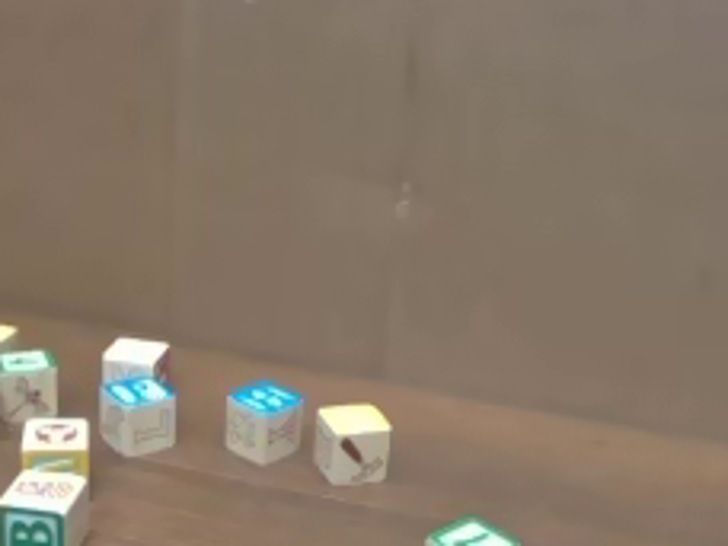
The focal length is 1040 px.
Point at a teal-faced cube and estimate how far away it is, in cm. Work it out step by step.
Pixel: (266, 410)
Edge pixels: (265, 381), (265, 464)
Apparent size = 464 - 381 = 83 px
Actual size ≈ 4.3 cm
Depth = focal length * actual size / apparent size = 1040 * 4.3 / 83 = 53.9 cm
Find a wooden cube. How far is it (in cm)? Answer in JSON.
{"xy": [46, 506], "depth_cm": 43.4}
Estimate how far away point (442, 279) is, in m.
0.623
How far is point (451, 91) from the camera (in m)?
0.579
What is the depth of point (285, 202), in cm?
63.8
